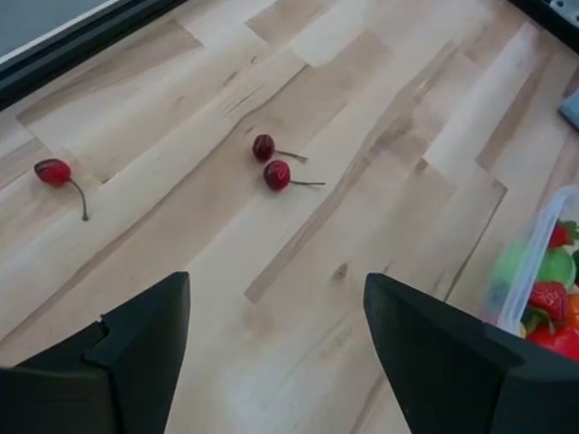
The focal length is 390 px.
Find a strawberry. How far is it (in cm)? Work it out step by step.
Location: (549, 293)
Opposite edges: (548, 282), (548, 316)
Size in the image = 316 − 282 = 34 px
Actual size ≈ 2.4 cm
Distance from the camera = focal length × actual size / size in the image = 390 × 2.4 / 34 = 27.5 cm
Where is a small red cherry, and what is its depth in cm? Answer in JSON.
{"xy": [276, 170], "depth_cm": 31.4}
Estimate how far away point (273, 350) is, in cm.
27.7
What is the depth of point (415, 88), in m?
0.41
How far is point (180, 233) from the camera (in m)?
0.29
